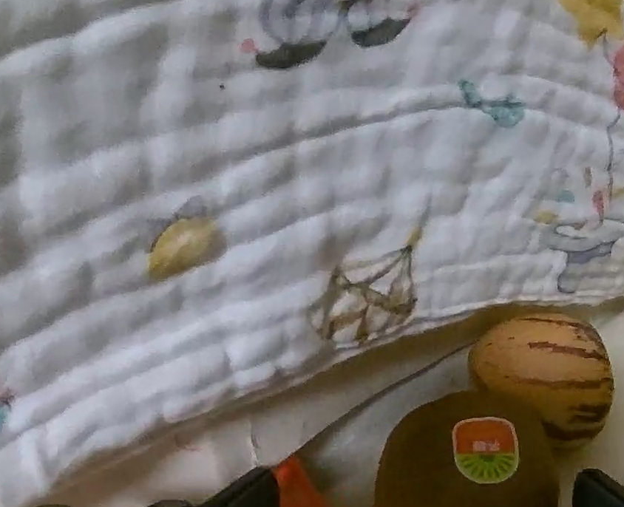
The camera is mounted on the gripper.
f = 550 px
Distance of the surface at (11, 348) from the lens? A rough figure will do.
4 inches.

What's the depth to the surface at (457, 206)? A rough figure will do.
5 inches.

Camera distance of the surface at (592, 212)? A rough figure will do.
6 inches.

